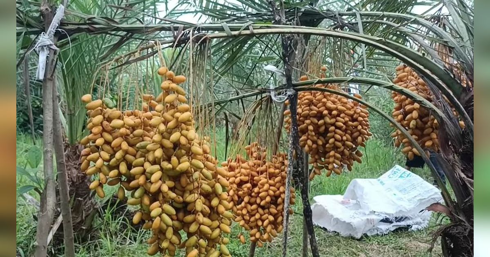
<question>How far is the white plastic sack at column 377, row 205 to the hanging fruit cluster at column 330, row 129?</question>
<answer>Close to 6 feet.</answer>
<question>How far is the white rope tie at column 47, row 42 from me, looking through this camera?</question>
<answer>That's 7 feet.</answer>
